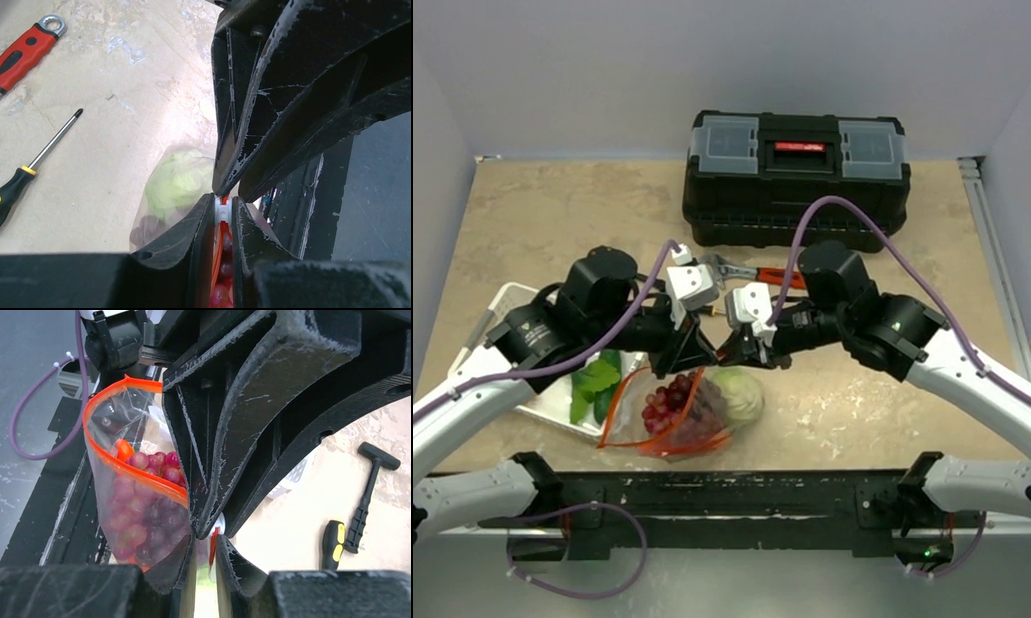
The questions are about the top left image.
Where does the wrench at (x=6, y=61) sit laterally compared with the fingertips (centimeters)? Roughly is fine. Roughly 29 cm to the left for the wrench at (x=6, y=61).
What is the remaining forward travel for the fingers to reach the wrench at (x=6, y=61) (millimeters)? Estimated 248 mm.
